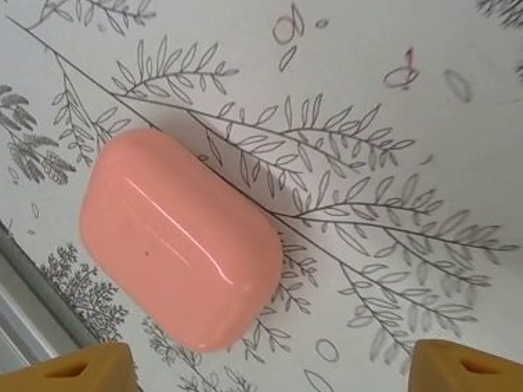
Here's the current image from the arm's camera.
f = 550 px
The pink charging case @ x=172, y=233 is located 0.049 m from the end effector's fingertips.
